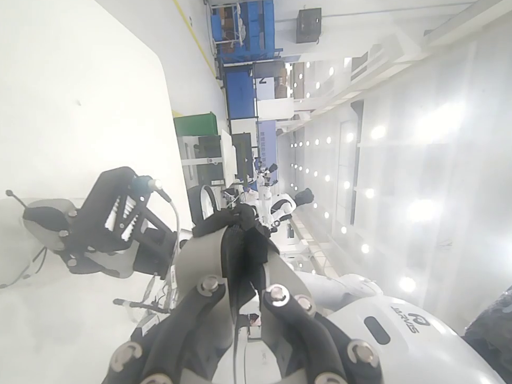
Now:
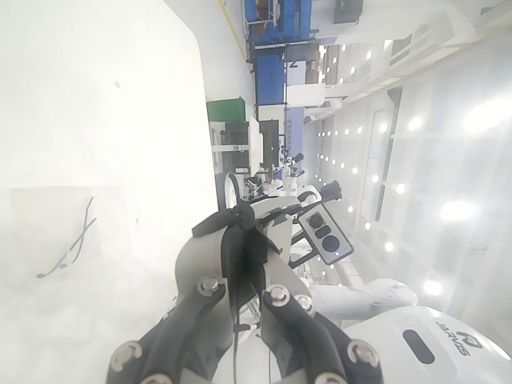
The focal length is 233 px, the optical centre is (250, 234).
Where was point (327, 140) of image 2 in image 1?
[300, 150]
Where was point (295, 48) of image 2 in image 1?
[263, 65]
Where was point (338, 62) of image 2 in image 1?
[304, 78]
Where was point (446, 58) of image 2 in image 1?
[398, 74]
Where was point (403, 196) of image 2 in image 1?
[373, 200]
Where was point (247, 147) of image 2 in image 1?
[221, 159]
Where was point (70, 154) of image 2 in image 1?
[31, 168]
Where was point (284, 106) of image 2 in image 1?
[256, 119]
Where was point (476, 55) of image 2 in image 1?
[424, 71]
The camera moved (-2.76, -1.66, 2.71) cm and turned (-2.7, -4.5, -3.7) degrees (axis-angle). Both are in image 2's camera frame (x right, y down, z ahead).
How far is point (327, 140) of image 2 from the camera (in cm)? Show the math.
Match in image 1: (300, 150)
Lens distortion: small
Without the rotation = (300, 150) rotated by (2.7, 4.5, 3.7) degrees = (327, 140)
Parallax in x = 327 − 327 = 0 px, too small to triangulate
Depth ≈ 675.4 cm
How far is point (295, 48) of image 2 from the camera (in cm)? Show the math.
Match in image 1: (263, 65)
Lens distortion: small
Without the rotation = (263, 65) rotated by (2.7, 4.5, 3.7) degrees = (294, 48)
Parallax in x = 294 − 295 = -1 px, too small to triangulate
Depth ≈ 520.4 cm
